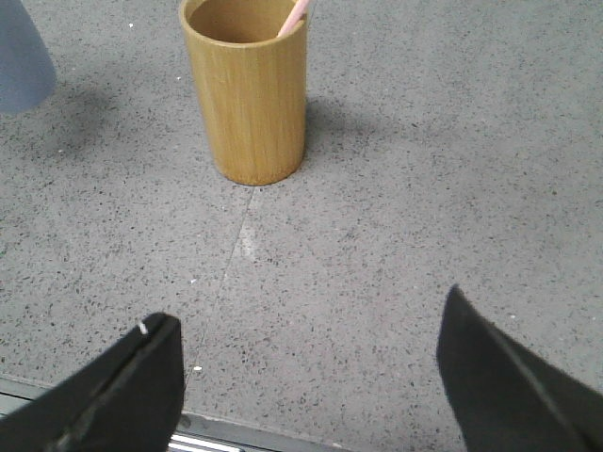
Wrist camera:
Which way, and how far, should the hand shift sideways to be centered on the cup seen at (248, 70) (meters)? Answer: 0.036 meters left
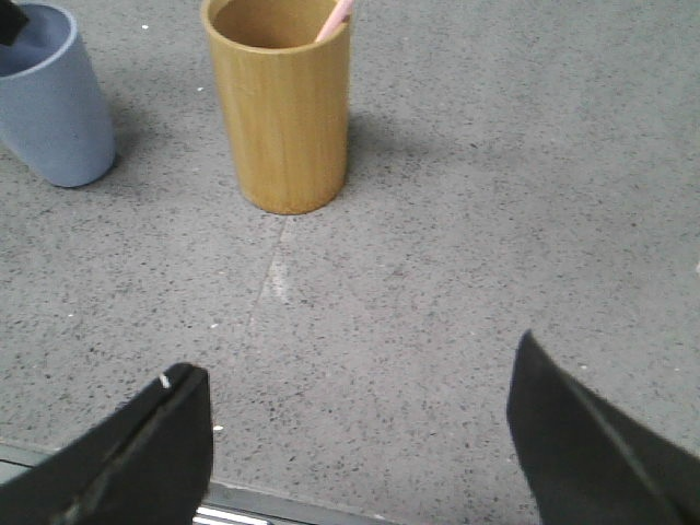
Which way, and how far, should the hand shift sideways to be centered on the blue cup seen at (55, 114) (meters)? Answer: 0.183 meters left
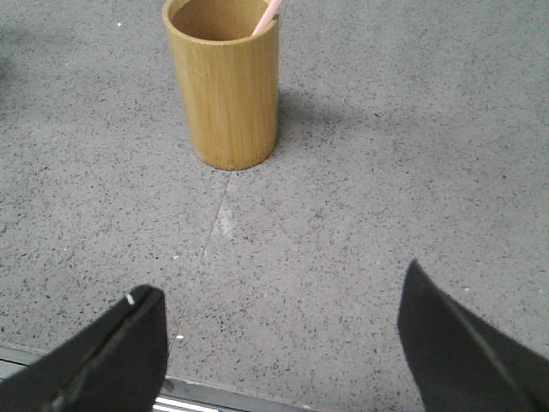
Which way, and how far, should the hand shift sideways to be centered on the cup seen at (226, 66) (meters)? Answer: 0.036 meters left
